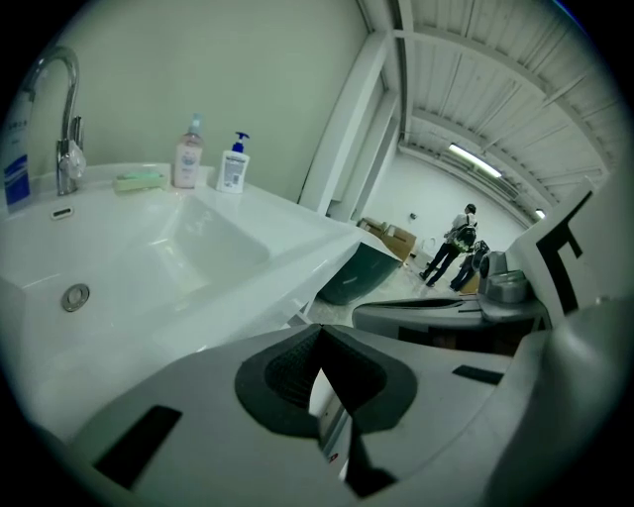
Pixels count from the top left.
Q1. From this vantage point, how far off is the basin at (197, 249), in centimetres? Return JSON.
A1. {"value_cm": 23.2}

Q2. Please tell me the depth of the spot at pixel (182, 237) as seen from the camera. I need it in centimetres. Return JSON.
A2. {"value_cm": 25.2}

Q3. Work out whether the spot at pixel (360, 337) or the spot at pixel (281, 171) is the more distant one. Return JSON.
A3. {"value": "spot at pixel (281, 171)"}

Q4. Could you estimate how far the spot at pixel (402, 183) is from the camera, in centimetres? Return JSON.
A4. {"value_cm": 330.3}

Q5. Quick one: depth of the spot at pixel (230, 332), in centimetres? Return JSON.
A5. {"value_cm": 6.6}

